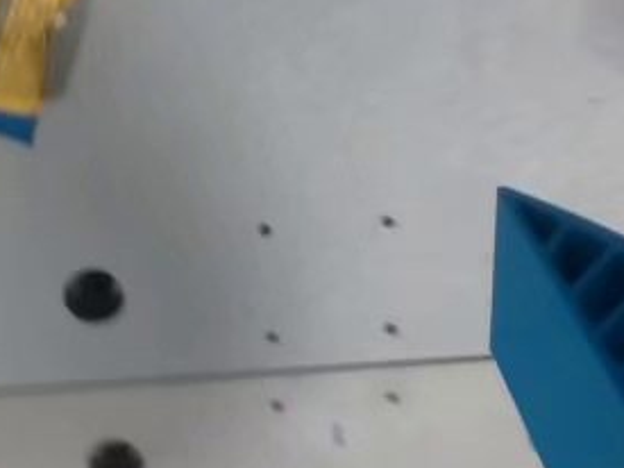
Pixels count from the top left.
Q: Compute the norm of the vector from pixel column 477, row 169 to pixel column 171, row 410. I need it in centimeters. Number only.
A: 12.3
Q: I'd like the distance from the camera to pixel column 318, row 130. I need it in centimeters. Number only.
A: 39.1
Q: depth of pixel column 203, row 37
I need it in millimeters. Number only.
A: 376
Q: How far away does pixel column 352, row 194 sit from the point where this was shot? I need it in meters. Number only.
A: 0.402
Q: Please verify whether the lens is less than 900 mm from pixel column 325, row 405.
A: Yep
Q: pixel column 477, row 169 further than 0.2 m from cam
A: Yep
